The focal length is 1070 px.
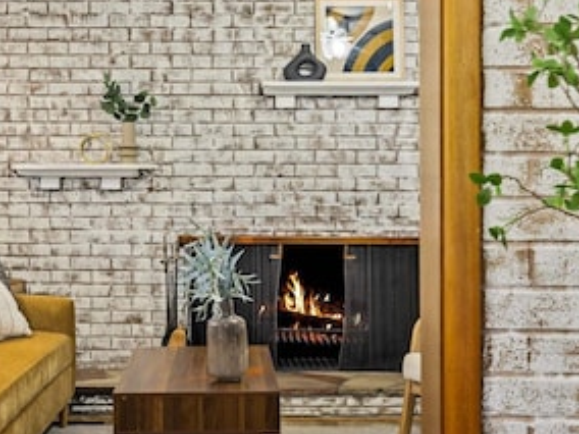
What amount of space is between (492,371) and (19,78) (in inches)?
193

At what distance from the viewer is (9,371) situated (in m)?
4.12

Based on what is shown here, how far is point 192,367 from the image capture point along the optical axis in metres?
4.25

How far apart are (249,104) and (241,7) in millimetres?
564

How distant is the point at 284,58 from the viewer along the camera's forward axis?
6.13 meters

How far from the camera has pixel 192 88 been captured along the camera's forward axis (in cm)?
611

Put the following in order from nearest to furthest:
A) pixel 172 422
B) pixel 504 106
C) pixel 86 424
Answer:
pixel 504 106 → pixel 172 422 → pixel 86 424

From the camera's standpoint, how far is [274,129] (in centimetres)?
612

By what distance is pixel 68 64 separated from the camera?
240 inches

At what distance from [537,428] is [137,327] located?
4.62 metres

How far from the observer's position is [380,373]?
5919 millimetres

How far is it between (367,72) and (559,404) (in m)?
4.57

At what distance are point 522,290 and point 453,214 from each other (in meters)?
0.16

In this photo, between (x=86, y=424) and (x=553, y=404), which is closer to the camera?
(x=553, y=404)

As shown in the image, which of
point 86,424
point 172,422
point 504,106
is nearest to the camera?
point 504,106

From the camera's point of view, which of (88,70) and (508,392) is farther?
(88,70)

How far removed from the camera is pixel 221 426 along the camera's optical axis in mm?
3777

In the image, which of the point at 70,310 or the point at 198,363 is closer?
the point at 198,363

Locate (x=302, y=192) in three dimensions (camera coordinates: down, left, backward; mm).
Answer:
(-141, -74, -6143)

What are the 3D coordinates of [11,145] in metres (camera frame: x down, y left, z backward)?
(-0.41, 1.60, -6.09)

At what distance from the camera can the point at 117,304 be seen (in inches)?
240

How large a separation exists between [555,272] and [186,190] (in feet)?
15.0

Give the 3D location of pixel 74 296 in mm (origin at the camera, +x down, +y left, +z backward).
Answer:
(455, 1234, -6117)
